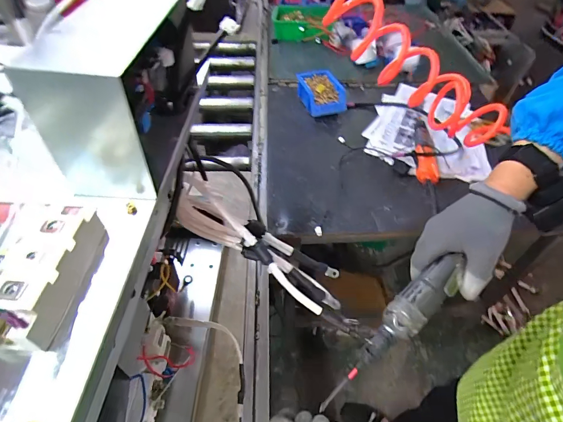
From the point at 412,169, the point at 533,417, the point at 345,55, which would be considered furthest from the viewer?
the point at 345,55

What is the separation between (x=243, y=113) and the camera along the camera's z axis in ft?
3.658

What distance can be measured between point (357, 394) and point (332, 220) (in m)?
0.793

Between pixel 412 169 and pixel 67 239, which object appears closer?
pixel 67 239

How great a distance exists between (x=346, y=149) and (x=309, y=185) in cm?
15.9

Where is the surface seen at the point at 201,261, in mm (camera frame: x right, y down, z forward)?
(-153, 96, 636)

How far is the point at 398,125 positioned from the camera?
93.8 centimetres

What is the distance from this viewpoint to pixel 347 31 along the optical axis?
1187 millimetres

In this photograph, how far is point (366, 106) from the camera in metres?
1.005

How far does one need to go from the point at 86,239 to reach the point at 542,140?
17.97 inches

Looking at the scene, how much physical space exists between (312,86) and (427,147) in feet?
1.235

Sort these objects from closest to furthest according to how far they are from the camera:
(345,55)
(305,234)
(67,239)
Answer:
(67,239)
(305,234)
(345,55)

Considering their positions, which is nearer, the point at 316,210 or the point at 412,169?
the point at 316,210

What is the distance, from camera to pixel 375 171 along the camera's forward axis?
82.8 cm

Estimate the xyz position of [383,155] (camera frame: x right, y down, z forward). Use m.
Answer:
(0.263, -0.142, 0.857)

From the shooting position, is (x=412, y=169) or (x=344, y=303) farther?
(x=344, y=303)

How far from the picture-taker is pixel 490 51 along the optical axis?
2.235m

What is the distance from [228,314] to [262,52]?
1007mm

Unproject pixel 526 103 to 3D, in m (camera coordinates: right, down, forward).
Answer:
(0.281, -0.123, 0.382)

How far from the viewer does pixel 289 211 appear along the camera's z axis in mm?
727

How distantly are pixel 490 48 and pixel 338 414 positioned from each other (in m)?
2.436

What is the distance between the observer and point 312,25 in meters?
1.257

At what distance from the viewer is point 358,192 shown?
78.3 centimetres
